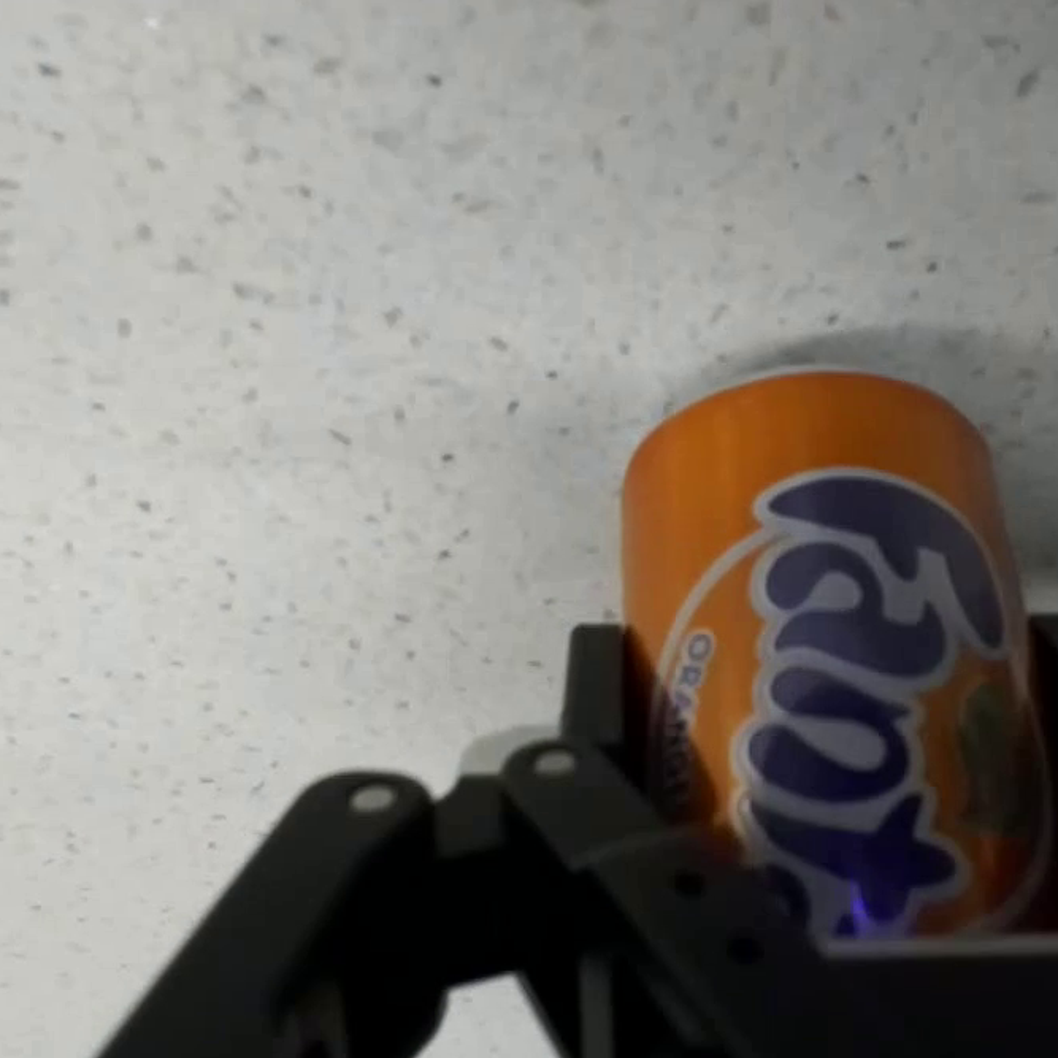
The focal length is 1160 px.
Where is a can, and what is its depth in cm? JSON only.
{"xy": [812, 522], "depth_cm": 14.4}
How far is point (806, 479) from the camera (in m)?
0.15
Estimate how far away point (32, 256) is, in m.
0.16
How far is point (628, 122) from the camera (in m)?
0.15
